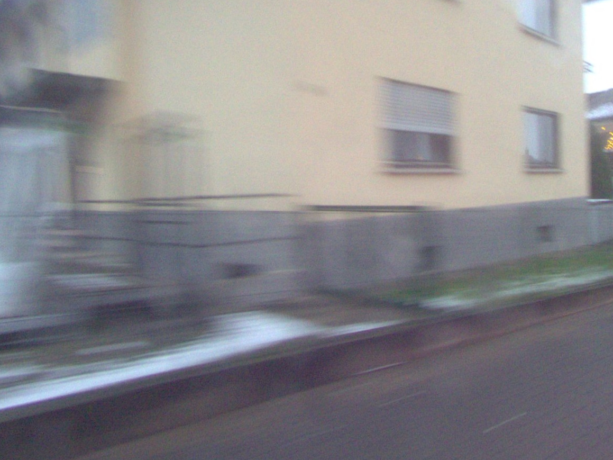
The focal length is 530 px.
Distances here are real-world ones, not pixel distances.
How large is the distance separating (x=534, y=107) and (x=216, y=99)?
7067mm

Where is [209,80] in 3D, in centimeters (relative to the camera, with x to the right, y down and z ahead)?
(-139, -207, 755)

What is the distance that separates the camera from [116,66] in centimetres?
896

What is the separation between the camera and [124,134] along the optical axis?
9.03 m

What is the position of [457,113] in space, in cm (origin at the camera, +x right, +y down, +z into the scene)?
(258, -191, 874)

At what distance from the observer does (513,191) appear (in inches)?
398

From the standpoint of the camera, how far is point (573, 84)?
12062mm

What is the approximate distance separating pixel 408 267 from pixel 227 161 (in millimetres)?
3039

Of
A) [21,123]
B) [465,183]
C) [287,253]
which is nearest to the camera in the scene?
[287,253]

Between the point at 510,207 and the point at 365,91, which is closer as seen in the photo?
the point at 365,91

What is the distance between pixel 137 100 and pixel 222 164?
281cm

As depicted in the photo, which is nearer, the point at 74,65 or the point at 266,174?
the point at 266,174

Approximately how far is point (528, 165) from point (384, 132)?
4.29 m

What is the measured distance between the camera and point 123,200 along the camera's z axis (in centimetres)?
906

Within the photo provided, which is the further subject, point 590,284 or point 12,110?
point 12,110

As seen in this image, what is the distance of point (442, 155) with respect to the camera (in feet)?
29.8

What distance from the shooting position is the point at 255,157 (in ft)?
22.5

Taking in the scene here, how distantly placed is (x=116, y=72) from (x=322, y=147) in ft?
14.5

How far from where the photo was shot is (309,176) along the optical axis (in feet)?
21.2

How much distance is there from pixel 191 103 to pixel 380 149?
2.92m

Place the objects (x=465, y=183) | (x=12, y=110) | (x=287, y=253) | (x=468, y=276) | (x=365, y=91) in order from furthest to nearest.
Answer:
(x=12, y=110) → (x=465, y=183) → (x=468, y=276) → (x=365, y=91) → (x=287, y=253)

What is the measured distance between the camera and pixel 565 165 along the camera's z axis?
11862 millimetres

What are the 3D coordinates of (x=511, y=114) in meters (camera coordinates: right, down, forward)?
(4.04, -2.18, 10.01)
